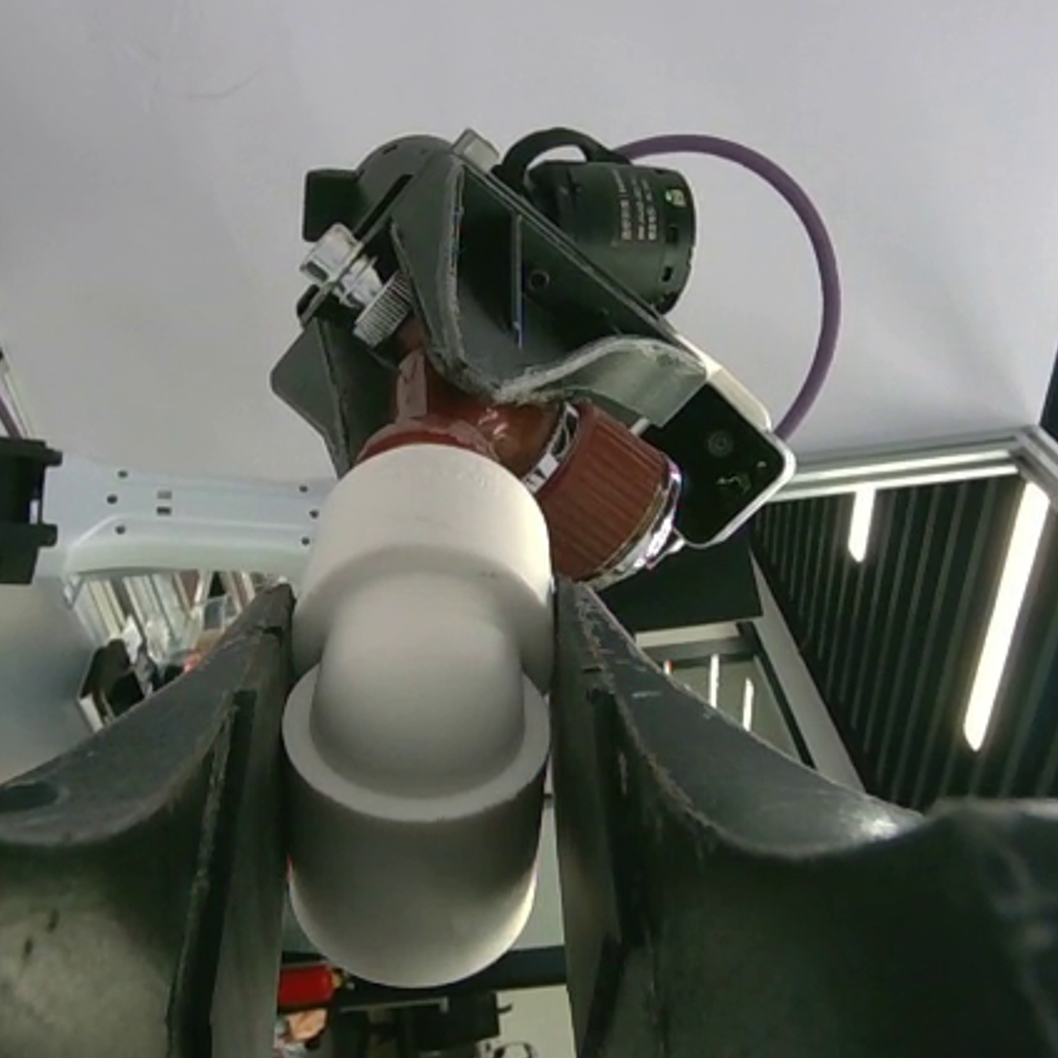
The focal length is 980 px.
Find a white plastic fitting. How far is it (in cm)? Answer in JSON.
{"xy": [422, 615], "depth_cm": 11.9}
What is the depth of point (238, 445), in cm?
90.3
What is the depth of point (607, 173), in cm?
34.2
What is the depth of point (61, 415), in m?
0.886
